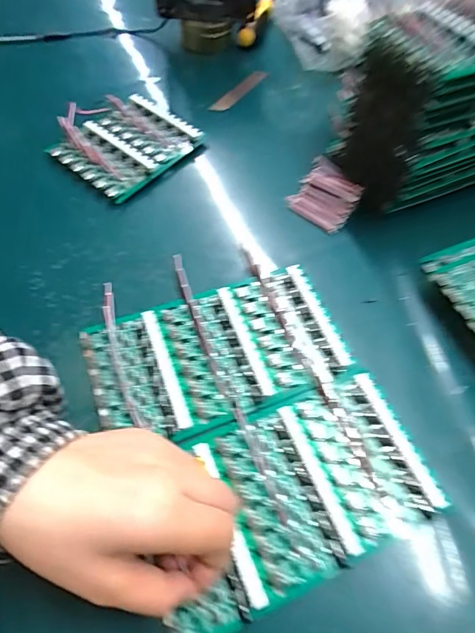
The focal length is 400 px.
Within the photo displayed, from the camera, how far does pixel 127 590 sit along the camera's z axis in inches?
7.67

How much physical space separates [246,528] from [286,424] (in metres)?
0.069

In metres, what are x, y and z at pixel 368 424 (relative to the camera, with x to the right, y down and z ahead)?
(0.092, 0.075, 0.278)

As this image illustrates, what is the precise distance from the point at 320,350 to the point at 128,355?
14.5 centimetres

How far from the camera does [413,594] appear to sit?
235 mm

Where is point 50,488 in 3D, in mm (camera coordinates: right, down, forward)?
(-88, 81, 189)

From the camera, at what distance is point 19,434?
204 millimetres

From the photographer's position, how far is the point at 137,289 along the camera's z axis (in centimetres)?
33.0

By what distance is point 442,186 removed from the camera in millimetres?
359

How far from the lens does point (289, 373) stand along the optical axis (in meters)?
0.298

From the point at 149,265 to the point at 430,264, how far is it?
0.800 feet

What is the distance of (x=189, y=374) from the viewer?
0.967ft

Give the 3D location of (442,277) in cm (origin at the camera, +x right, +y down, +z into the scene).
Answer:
(16.4, -3.1, 31.9)

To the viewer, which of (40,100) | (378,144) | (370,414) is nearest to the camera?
(370,414)

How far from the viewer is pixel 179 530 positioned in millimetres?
190

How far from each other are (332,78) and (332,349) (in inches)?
14.78

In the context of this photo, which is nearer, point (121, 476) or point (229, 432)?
point (121, 476)

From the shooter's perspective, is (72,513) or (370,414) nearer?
(72,513)

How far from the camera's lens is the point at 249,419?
282 mm

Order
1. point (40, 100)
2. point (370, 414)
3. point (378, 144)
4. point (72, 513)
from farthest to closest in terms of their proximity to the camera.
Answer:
point (40, 100) > point (378, 144) > point (370, 414) > point (72, 513)

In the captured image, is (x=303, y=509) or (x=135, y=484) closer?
(x=135, y=484)

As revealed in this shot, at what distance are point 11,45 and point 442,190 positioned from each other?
0.517 metres

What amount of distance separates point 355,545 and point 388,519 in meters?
0.029
